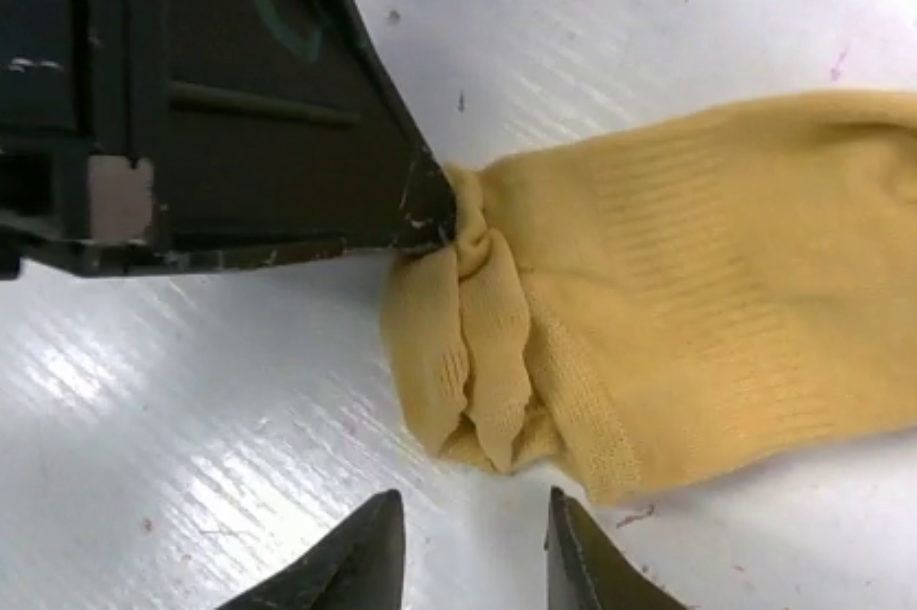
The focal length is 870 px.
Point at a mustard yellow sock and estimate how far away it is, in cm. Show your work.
Pixel: (663, 306)
Edge pixels: (744, 103), (824, 439)
Apparent size = √((824 - 744)² + (439 - 103)²) = 345 px
Physical size ≈ 6.4 cm
Distance from the camera = focal length · physical size / apparent size = 870 · 6.4 / 345 = 16.1 cm
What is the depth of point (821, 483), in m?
0.175
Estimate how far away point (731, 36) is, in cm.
18.5
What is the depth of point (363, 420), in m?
0.186
